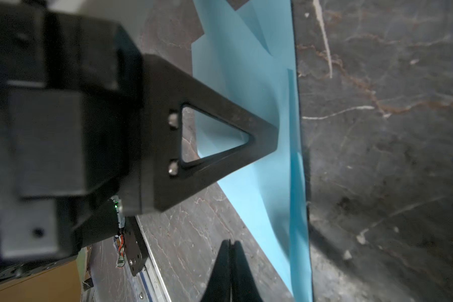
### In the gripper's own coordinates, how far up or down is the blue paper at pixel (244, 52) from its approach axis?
3.6 inches up

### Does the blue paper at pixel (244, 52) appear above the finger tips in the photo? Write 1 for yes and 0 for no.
1

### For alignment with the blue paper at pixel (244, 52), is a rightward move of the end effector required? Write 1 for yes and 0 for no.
1

